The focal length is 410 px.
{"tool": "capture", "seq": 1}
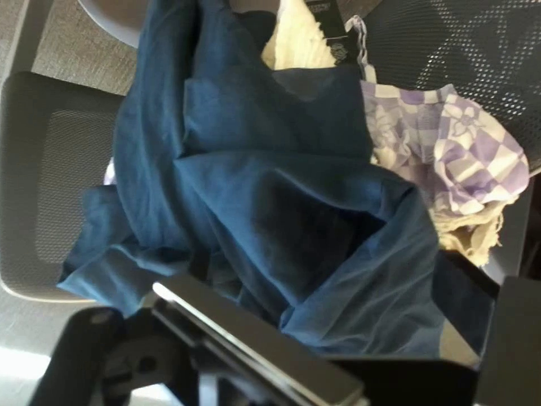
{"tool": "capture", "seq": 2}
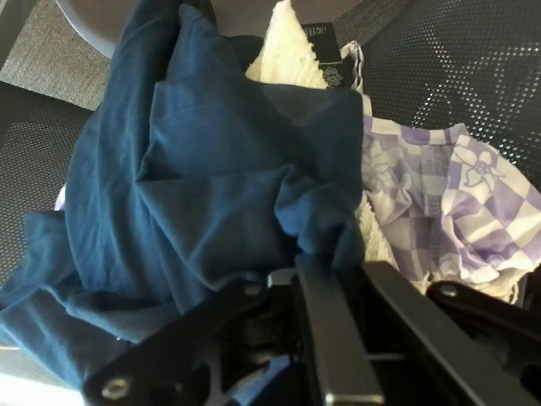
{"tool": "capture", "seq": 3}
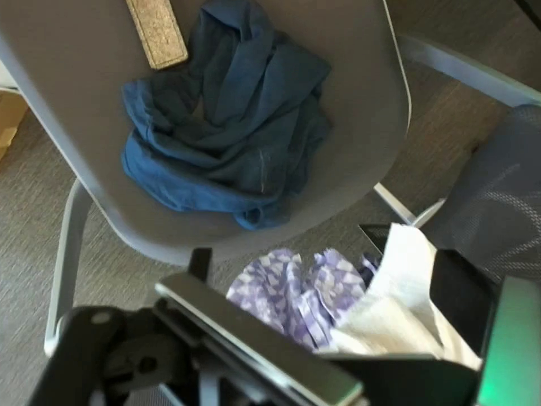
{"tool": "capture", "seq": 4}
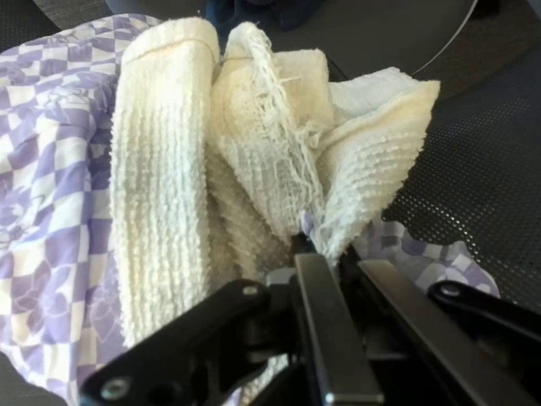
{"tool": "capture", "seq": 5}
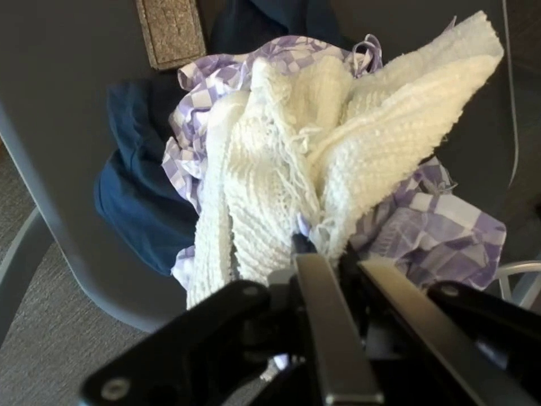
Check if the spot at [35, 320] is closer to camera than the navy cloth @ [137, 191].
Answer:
No
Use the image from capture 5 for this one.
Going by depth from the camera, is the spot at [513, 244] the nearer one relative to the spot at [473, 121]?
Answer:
No
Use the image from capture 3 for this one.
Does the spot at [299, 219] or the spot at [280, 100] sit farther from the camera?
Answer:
It's the spot at [299, 219].
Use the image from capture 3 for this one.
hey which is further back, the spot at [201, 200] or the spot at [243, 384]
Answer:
My answer is the spot at [201, 200].
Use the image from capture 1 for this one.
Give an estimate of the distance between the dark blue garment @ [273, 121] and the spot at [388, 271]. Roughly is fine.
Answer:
It's about 101 mm.
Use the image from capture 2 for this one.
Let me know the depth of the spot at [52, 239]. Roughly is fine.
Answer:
Maybe 268 mm.
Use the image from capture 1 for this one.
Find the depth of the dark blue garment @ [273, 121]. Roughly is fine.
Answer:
I'd say 233 mm.
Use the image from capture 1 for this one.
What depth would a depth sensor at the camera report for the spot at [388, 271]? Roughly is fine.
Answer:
The depth is 204 mm.
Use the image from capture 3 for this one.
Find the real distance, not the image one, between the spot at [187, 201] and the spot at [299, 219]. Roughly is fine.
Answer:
Looks like 174 mm.
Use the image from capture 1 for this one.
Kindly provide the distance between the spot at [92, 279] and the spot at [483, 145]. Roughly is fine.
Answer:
Around 255 mm, point to point.
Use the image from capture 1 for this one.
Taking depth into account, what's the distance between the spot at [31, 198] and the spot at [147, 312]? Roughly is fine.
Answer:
About 322 mm.
